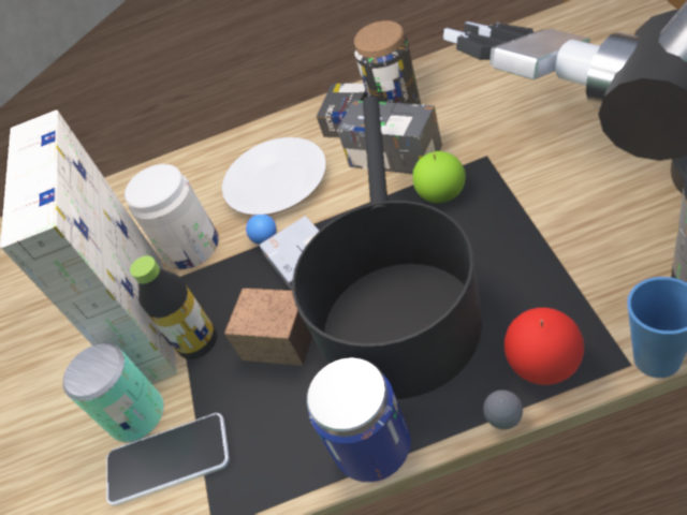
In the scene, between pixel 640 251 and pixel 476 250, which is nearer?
pixel 640 251

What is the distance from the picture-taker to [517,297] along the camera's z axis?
0.845m

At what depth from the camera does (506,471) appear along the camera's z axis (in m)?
1.580

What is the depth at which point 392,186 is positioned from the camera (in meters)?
1.020

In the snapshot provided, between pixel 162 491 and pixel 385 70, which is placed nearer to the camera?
pixel 162 491

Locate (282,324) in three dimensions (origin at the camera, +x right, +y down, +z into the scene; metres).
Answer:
(-0.070, 0.078, 0.829)

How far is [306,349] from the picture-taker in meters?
0.867

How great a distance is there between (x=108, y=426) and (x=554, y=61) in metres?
0.657

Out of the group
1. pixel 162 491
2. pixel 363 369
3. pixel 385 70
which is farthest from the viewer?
pixel 385 70

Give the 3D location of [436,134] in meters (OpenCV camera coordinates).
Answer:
(0.132, -0.174, 1.017)

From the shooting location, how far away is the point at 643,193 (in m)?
0.898

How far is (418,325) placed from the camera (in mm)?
851

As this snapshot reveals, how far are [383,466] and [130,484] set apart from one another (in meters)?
0.297

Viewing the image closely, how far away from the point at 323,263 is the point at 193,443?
25.6cm

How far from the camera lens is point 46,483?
846 mm

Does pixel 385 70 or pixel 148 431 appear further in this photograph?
pixel 385 70

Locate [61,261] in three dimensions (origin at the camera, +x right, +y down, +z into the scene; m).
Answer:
(-0.285, 0.004, 0.725)

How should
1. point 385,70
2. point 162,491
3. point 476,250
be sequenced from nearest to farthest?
point 162,491 < point 476,250 < point 385,70

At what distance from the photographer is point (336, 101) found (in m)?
1.106

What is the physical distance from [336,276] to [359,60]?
342mm

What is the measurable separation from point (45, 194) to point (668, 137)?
638 mm

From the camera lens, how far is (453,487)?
5.206ft
